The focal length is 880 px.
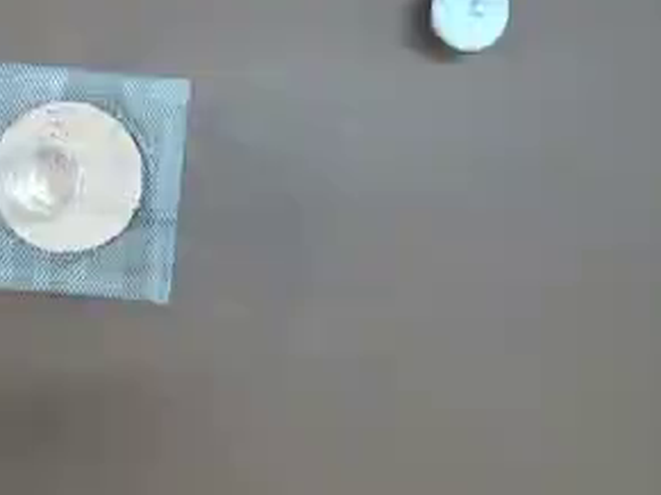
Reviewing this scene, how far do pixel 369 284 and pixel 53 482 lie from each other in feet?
0.86

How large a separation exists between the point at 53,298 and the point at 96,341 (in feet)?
0.14

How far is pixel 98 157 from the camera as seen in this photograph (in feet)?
1.53

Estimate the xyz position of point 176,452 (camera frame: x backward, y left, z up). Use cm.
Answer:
(-61.4, 10.9, -14.4)

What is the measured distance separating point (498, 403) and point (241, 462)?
0.18 metres

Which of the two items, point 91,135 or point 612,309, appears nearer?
point 91,135

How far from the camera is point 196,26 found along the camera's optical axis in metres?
0.59

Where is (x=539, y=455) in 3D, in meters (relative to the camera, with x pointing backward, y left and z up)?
(-0.660, -0.144, -0.146)

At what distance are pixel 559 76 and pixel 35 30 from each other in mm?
365

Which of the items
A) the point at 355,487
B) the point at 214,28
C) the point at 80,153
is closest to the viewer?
the point at 80,153

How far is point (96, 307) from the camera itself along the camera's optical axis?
0.60 m

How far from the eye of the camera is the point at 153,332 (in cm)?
60.5

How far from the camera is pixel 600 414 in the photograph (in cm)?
66.5

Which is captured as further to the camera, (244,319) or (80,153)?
(244,319)

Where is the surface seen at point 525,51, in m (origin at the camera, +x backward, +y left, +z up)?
(-0.635, -0.133, 0.137)

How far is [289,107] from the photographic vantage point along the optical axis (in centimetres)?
60.9

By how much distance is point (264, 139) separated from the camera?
60.8 cm

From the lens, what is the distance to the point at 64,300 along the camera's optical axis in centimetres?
59.2

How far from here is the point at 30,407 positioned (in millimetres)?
594

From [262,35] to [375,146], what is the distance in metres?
0.11

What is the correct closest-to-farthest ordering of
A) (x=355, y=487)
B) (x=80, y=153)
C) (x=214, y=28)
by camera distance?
(x=80, y=153)
(x=214, y=28)
(x=355, y=487)

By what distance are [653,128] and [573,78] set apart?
0.07 metres

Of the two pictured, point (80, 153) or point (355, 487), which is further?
point (355, 487)
